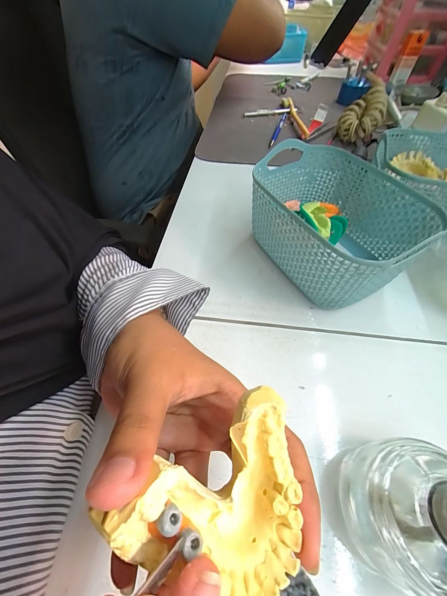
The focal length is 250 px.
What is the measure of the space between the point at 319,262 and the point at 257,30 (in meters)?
0.542

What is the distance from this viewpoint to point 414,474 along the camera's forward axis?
15.2 centimetres

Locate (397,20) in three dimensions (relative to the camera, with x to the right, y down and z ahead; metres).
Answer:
(0.374, -0.598, 0.535)

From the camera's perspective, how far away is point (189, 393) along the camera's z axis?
0.418 feet

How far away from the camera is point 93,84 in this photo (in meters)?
0.497

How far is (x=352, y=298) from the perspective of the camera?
22.5 cm

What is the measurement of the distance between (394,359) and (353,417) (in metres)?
0.071

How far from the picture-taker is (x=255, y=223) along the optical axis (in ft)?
0.926

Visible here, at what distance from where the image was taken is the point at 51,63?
0.550 metres

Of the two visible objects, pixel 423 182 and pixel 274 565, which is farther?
pixel 423 182

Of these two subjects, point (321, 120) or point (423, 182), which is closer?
point (423, 182)

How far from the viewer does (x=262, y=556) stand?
87 mm

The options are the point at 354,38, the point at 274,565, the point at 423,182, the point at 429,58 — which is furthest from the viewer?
the point at 354,38

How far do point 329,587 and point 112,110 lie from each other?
0.743m

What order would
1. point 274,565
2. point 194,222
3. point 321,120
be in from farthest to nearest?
point 321,120
point 194,222
point 274,565

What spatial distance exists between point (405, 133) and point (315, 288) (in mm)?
235

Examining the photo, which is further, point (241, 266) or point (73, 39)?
point (73, 39)

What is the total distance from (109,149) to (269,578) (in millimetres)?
705

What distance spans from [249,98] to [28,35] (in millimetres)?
467

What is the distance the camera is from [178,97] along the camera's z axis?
526 millimetres

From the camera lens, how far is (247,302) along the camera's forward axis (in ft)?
0.853

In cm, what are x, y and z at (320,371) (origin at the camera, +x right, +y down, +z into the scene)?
(8.5, 6.5, 21.7)

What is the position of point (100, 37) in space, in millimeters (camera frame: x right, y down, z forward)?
(-217, -458, 436)
